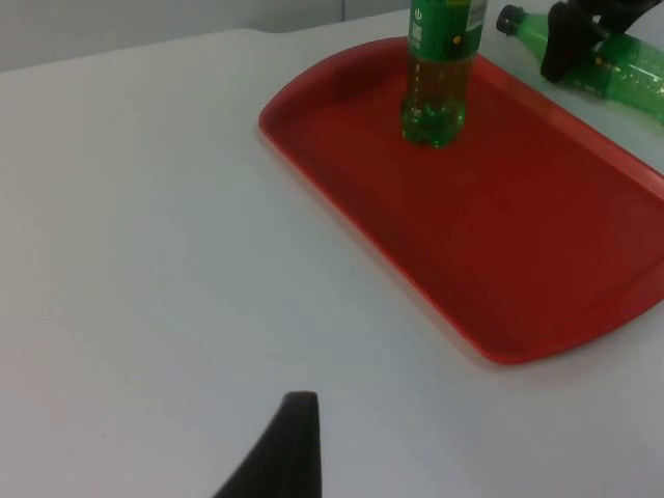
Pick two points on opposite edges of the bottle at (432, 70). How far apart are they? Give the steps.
Real size ≈ 5.3 cm
Edge pixels: (408, 68), (469, 74)
Size in pixels = √((469 - 408)² + (74 - 68)²) = 61 px
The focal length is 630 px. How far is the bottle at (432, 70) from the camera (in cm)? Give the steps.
Distance = focal length × real size / size in pixels = 630 × 5.3 / 61 = 54.7 cm
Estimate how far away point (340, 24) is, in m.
0.755
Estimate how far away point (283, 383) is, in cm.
44.0
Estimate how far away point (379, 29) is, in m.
0.748
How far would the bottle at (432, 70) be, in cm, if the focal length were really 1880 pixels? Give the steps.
Distance = focal length × real size / size in pixels = 1880 × 5.3 / 61 = 163.3 cm
